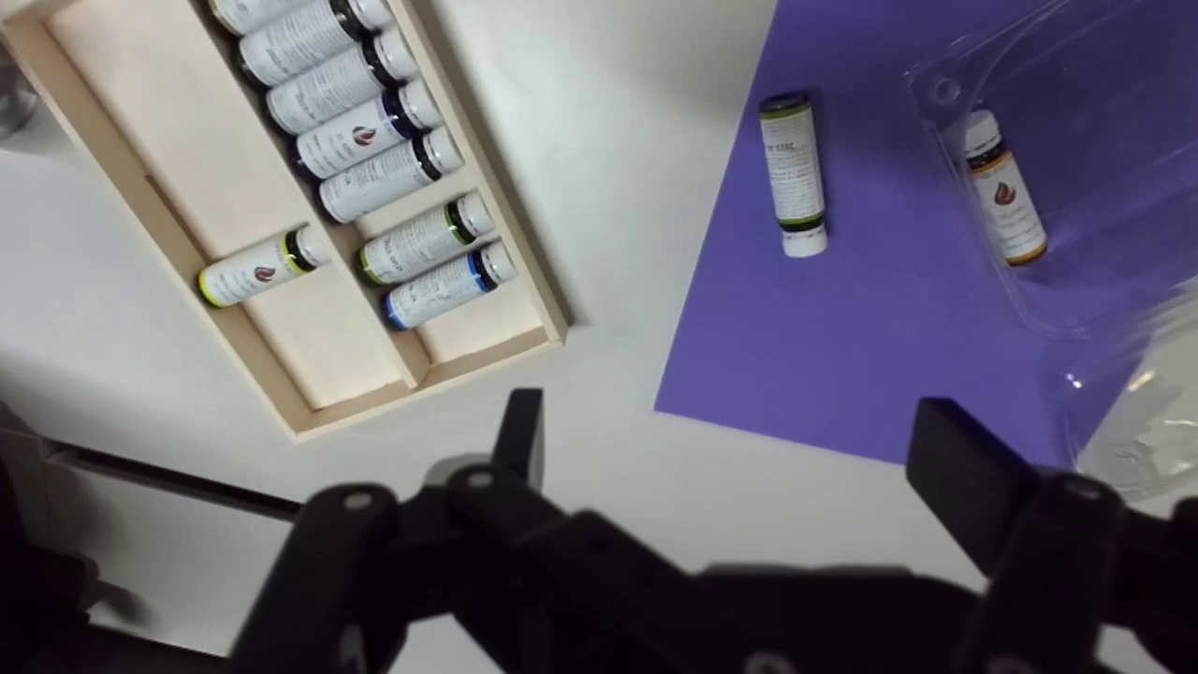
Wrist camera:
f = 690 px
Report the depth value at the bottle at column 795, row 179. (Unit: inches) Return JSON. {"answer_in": 13}
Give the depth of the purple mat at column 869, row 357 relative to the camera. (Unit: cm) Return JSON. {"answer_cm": 40}
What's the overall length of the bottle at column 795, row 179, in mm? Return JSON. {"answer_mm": 81}
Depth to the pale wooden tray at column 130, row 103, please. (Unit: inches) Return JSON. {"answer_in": 14}
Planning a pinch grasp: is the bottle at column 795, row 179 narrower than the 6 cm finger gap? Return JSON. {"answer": true}
